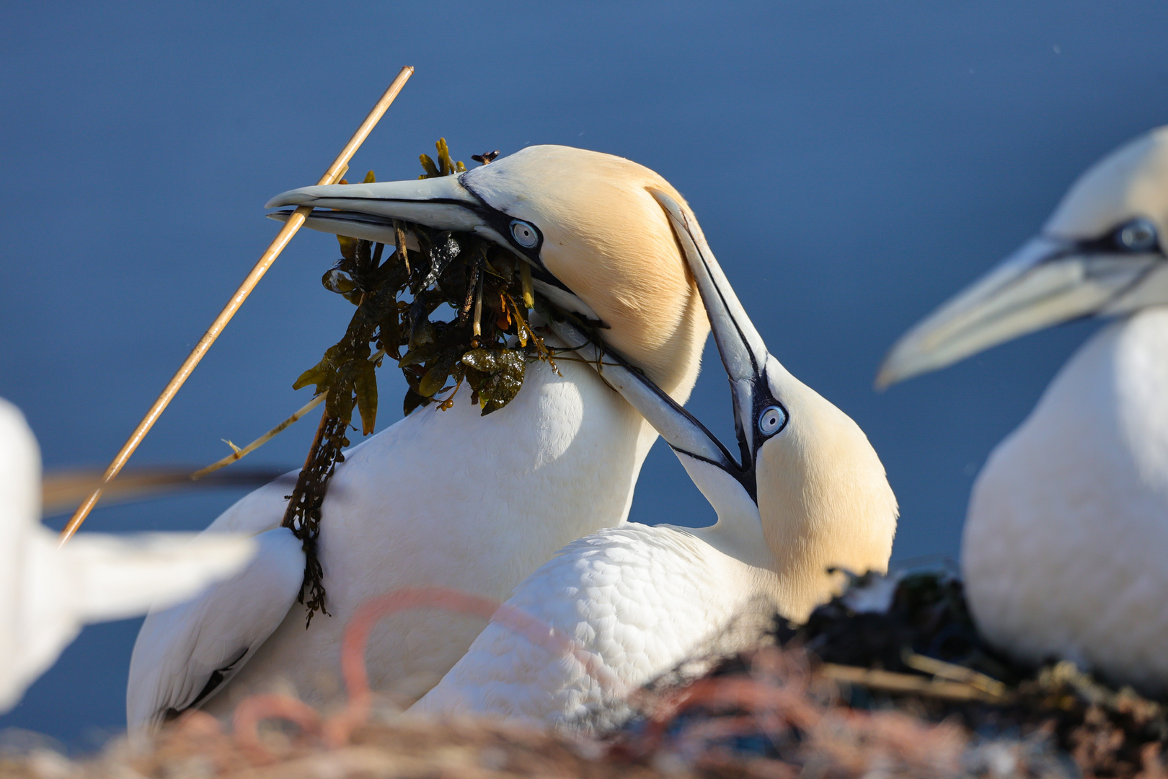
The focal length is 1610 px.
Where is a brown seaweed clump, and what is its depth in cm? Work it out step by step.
Position in the image: (419, 332)
Endpoints: (301, 601), (497, 153)
Apparent size = √((497 − 301)² + (601 − 153)²) = 489 px
Actual size ≈ 23.5 cm
Distance = focal length × actual size ÷ apparent size = 1610 × 23.5 ÷ 489 = 77.4 cm
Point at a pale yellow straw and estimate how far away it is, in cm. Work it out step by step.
Position in the image: (236, 305)
Endpoints: (61, 539), (408, 67)
Apparent size = √((408 − 61)² + (539 − 67)²) = 586 px
Actual size ≈ 29.0 cm
Distance = focal length × actual size ÷ apparent size = 1610 × 29.0 ÷ 586 = 79.7 cm
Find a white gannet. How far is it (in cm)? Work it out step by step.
Position in the image: (453, 454)
Endpoints: (140, 725), (663, 184)
Apparent size = √((663 − 140)² + (725 − 184)²) = 752 px
Actual size ≈ 36.4 cm
Distance = focal length × actual size ÷ apparent size = 1610 × 36.4 ÷ 752 = 77.9 cm
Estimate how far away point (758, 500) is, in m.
0.754
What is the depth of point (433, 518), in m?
0.771
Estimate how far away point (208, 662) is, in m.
0.793
